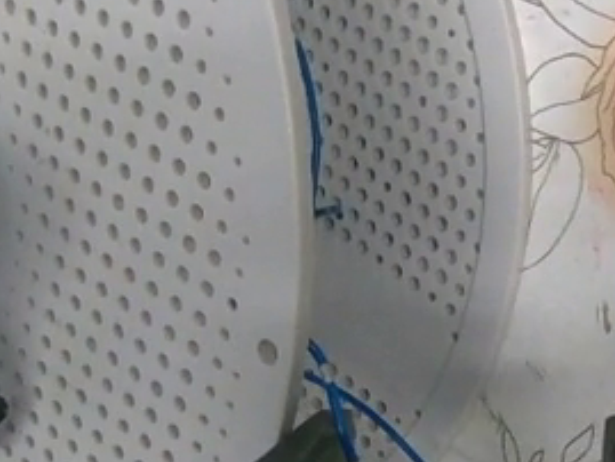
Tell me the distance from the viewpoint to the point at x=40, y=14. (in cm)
15.0 cm
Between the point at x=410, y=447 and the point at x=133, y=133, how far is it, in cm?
9.4 cm
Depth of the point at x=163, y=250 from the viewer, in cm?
14.2 cm
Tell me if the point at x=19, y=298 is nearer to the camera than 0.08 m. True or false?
false
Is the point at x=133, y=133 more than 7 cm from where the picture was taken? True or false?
true
